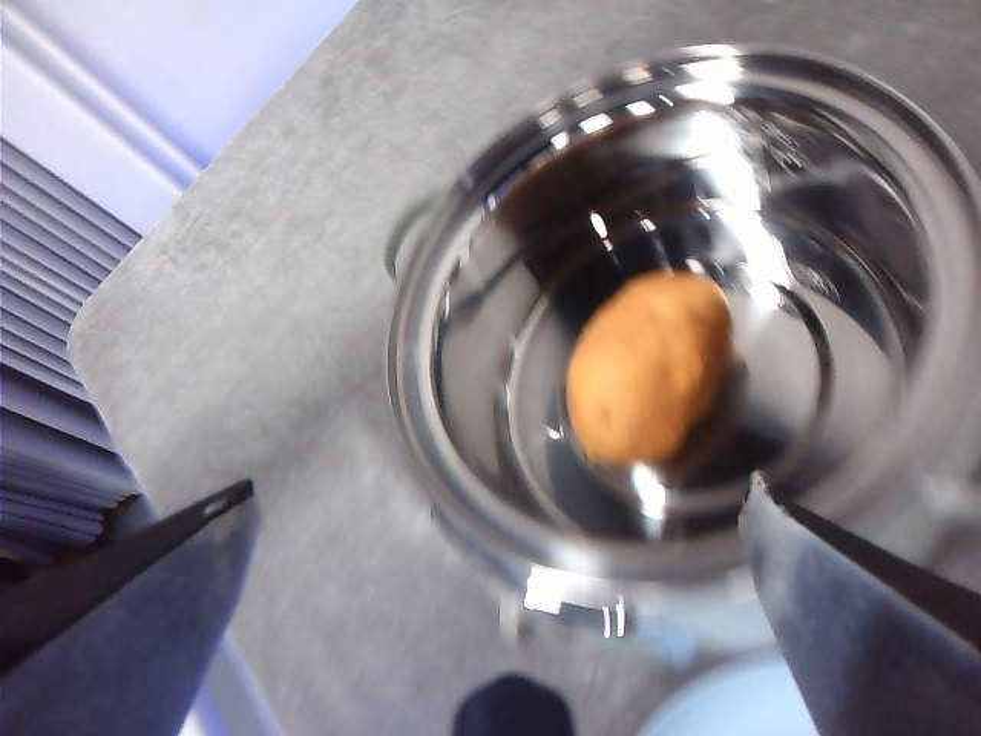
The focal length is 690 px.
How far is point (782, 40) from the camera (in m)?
0.470
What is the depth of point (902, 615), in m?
0.089
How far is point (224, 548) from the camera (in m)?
0.114
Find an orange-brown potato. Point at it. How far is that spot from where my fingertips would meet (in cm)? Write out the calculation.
Where the fingertips would meet: at (502, 499), depth ≈ 13.4 cm
Orange-brown potato: at (647, 370), depth ≈ 29.0 cm
Forward = object depth - fingertip depth = 29.0 - 13.4 = 15.6 cm
Right of the fingertips ≈ 6.1 cm
Down from the fingertips ≈ -2.4 cm
Distance = √(forward² + right² + down²) = √(15.6² + 6.1² + (-2.4)²) = 16.9 cm
